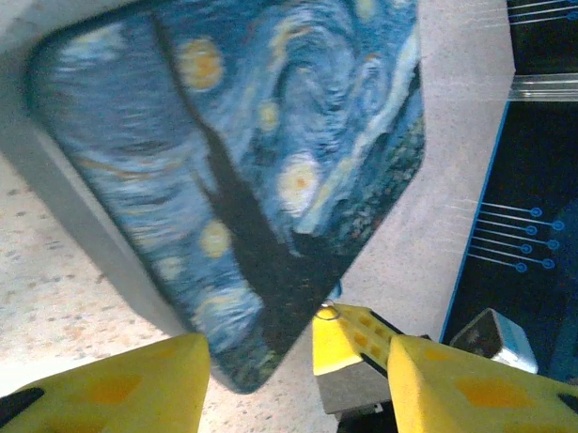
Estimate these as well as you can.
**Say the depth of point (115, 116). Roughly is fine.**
3 inches

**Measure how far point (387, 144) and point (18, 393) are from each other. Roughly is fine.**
6 inches

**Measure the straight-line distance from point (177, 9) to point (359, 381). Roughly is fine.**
8 inches

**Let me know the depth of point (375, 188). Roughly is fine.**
7 inches

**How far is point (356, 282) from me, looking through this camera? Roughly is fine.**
14 inches

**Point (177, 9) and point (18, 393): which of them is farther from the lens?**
point (177, 9)

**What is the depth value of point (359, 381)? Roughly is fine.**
9 inches

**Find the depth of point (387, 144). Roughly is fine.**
7 inches

